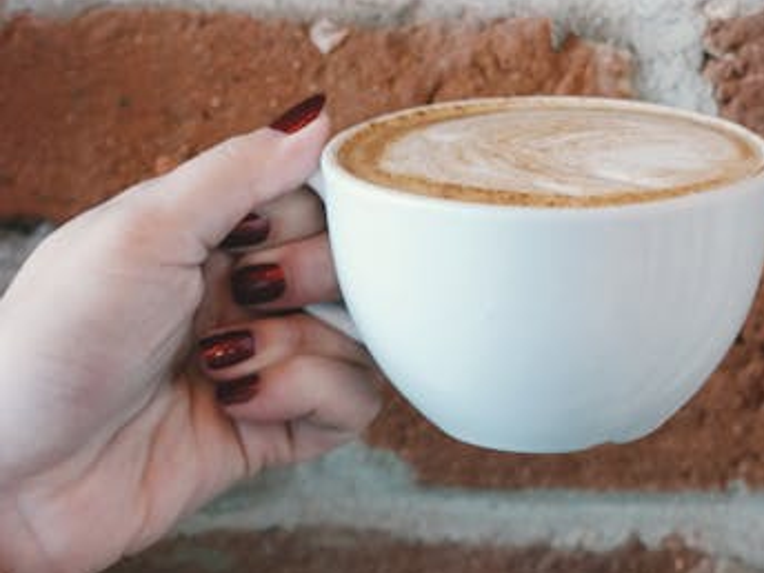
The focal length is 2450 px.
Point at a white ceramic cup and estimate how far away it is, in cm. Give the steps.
Pixel: (547, 298)
Opposite edges: (316, 307), (751, 298)
Span in the image = √((751 − 316)² + (307 − 298)²) = 435 px
Real span ≈ 10.2 cm
Distance from the camera = focal length × real span ÷ span in the image = 2450 × 10.2 ÷ 435 = 57.4 cm
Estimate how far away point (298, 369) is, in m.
0.68
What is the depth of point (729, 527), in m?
0.74
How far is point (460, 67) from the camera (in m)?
0.72
